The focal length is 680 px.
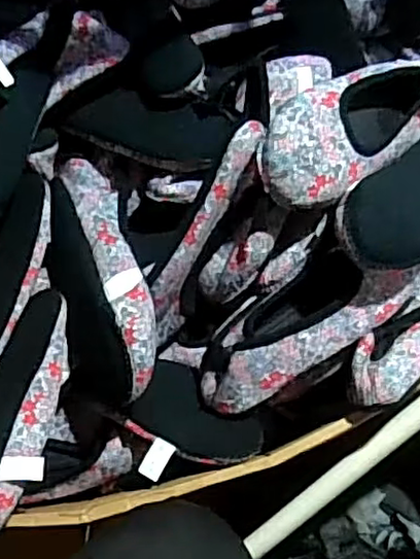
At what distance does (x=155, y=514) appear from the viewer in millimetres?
461

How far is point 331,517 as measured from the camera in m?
0.761

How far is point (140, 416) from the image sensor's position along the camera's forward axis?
2.080ft

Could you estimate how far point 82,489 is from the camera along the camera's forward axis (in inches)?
25.59

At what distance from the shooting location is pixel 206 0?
2.677 feet

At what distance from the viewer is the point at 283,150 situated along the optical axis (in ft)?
1.983

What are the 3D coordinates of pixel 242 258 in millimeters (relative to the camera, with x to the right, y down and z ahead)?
(32, -19, 656)

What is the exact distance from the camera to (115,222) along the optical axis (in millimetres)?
693

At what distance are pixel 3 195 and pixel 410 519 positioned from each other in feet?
1.850

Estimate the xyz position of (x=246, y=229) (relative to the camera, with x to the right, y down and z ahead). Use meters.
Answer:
(0.035, -0.047, 0.647)

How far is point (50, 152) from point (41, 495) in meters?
0.361

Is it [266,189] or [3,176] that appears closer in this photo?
[266,189]

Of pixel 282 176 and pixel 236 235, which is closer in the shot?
pixel 282 176

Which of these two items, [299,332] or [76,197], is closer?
[299,332]

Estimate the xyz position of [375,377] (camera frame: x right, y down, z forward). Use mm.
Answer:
(151, 89, 606)

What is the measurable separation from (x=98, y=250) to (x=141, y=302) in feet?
0.246

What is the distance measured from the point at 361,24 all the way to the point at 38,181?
45.3cm

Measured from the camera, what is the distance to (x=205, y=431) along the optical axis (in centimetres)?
62.9

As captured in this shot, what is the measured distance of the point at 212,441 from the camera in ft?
2.046

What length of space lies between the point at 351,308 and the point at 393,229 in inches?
3.18

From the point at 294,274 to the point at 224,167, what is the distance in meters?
0.124
